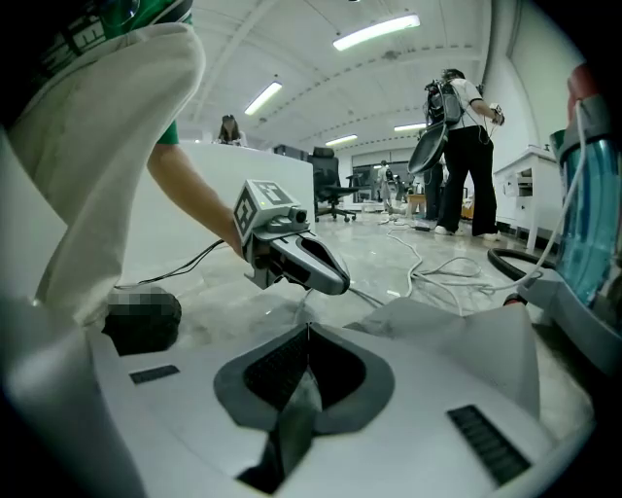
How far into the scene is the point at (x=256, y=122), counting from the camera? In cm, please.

327.8 centimeters from the camera.

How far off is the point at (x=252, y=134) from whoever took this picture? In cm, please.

Maybe 395.8 centimeters.

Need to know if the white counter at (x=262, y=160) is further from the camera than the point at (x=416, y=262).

Yep.

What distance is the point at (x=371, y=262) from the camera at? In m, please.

About 0.458 meters.

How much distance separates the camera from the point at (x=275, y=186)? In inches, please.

It's roughly 8.5 inches from the lens.

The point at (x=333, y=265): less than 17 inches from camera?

Yep.

